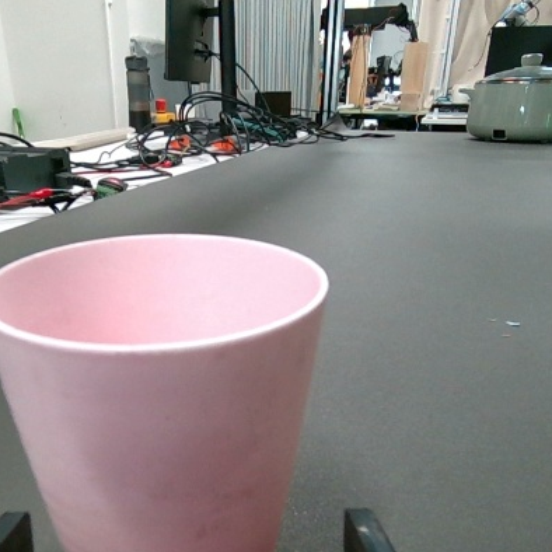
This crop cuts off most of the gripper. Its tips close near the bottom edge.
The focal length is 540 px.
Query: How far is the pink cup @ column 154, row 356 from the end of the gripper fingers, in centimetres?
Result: 9.8 centimetres.
